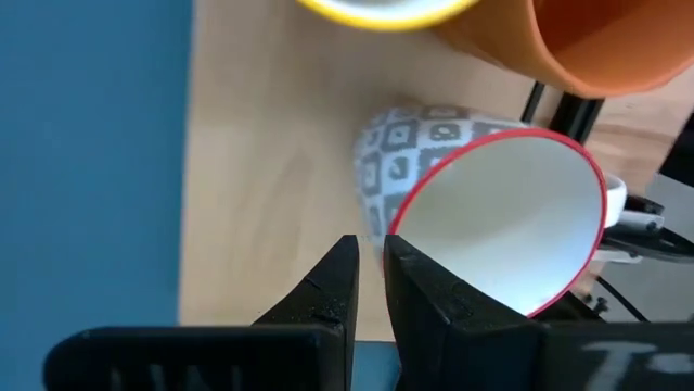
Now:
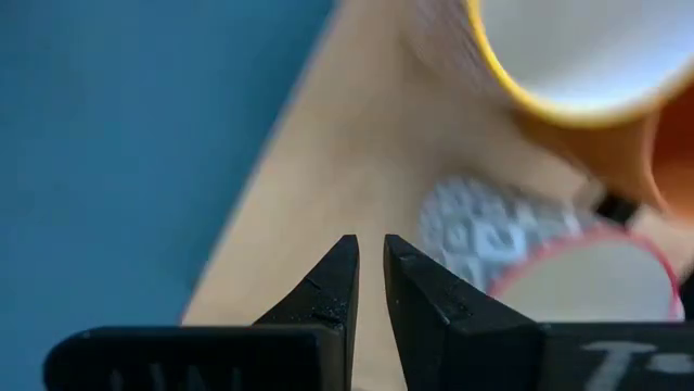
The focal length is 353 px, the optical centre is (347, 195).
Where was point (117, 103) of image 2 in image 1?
[36, 144]
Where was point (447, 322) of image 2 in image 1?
on the gripper
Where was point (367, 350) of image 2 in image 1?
hidden
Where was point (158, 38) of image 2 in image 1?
[43, 65]
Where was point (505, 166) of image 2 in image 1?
[440, 83]
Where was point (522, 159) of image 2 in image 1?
[455, 69]
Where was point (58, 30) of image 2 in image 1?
out of view
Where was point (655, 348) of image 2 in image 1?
on the gripper
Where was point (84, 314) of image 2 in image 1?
hidden
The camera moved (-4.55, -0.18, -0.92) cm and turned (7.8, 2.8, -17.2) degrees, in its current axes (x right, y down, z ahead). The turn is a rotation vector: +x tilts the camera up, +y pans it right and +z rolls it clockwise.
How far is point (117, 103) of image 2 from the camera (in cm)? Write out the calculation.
Same point in image 1: (36, 144)
Lens distortion: small
Corrected for the turn = (36, 144) rotated by (-7.8, -2.8, 17.2) degrees = (37, 97)
Shift in x = 37 - 117 = -80 px
Pixels from centre = 37 - 347 = -310 px
Depth = (focal length * move right - pixels from centre * move ahead) / shift = (353 * (-4.55) - (-310) * (-0.92)) / (-80) = (-1606.15 - 285.2) / (-80) = -1891.35 / (-80) = 23.6 cm
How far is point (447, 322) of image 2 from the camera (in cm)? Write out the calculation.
Same point in image 1: it moves with the camera, so can't triangulate
Estimated depth ≈ 5.8 cm
